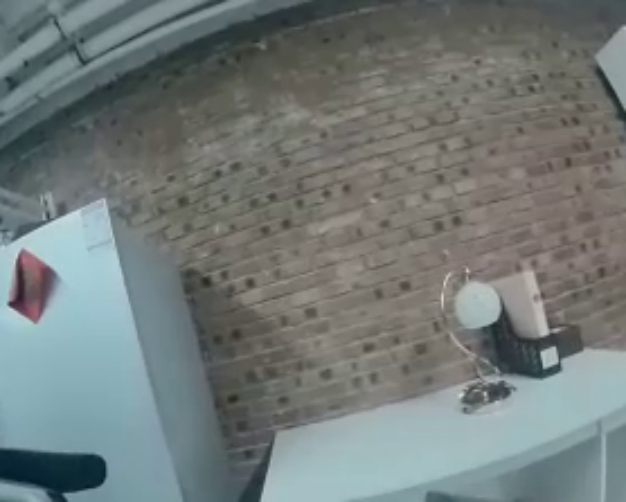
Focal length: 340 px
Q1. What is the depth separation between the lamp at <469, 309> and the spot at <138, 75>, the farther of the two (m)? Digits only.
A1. 0.50

